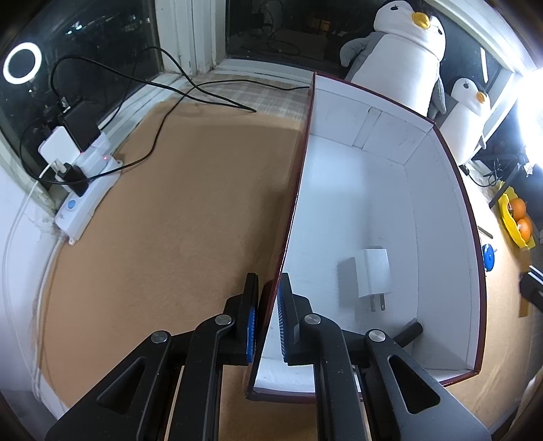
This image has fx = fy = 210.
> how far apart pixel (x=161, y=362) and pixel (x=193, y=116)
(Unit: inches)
About 13.6 in apart.
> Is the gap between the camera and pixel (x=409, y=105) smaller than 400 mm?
Yep.
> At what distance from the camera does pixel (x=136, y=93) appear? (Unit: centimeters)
That's 29.2 cm.
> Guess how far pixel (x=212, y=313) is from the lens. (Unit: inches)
Somewhere near 6.9 in.
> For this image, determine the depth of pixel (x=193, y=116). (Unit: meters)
It's 0.297 m away.
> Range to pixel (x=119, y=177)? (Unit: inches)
The depth is 9.2 in.
